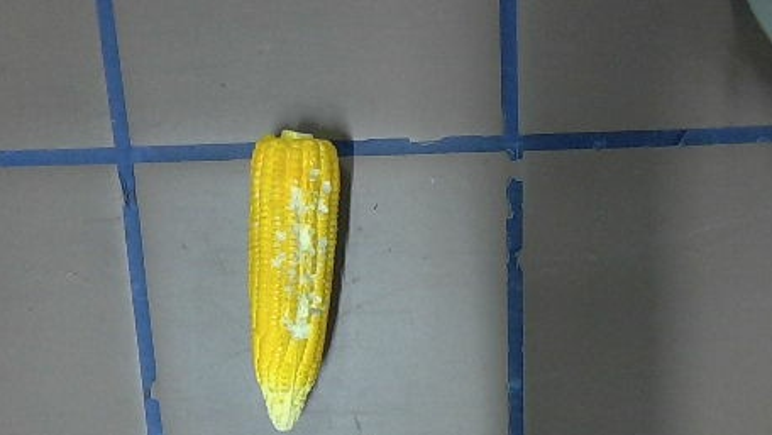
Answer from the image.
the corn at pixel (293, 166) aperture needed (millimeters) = 46
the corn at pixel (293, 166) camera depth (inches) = 17.2
